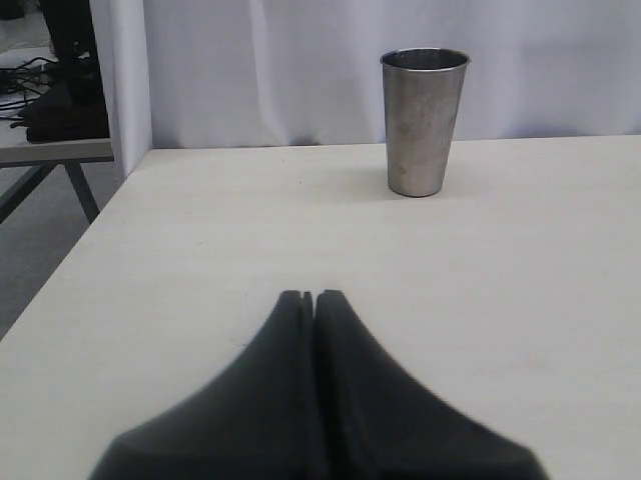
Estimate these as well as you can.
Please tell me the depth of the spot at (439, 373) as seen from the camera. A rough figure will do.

34 cm

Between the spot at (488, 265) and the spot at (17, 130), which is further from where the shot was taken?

the spot at (17, 130)

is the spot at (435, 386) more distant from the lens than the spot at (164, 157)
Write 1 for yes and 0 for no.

0

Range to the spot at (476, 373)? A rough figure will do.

34 cm

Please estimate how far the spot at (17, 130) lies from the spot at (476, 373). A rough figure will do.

80 cm

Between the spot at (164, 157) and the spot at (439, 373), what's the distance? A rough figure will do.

50 cm

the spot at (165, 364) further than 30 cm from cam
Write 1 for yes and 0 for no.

1

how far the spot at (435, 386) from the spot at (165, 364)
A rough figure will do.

19 cm

